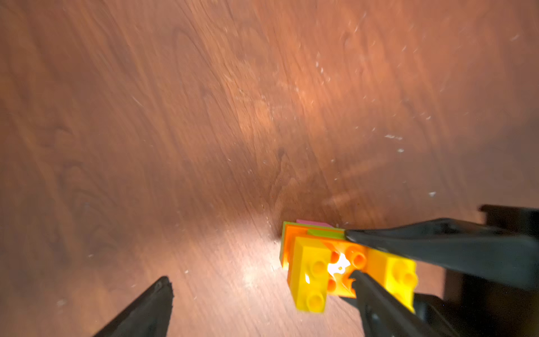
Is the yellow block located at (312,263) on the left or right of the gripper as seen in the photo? Right.
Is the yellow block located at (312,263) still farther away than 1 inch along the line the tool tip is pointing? No.
